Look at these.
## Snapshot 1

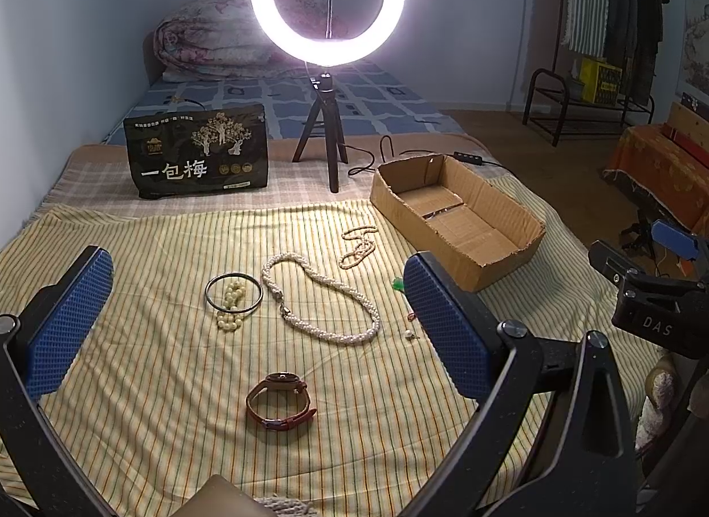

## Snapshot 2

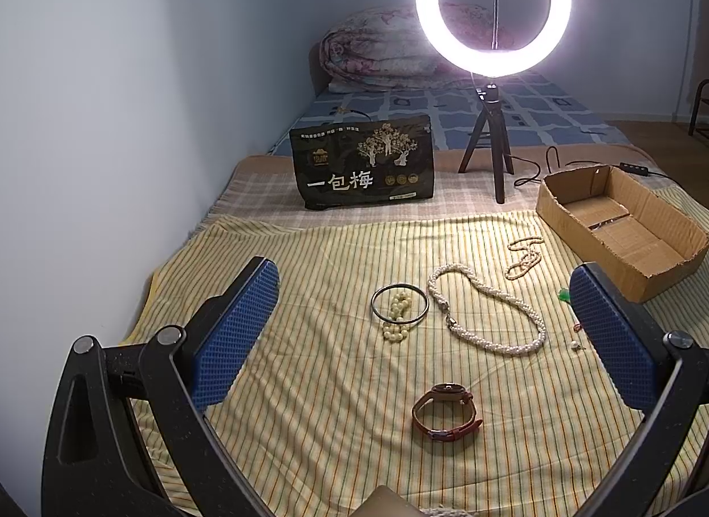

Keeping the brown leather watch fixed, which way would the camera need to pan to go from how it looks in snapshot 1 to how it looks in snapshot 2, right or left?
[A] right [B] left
[B]
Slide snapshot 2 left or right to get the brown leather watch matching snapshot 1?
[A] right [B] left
[B]
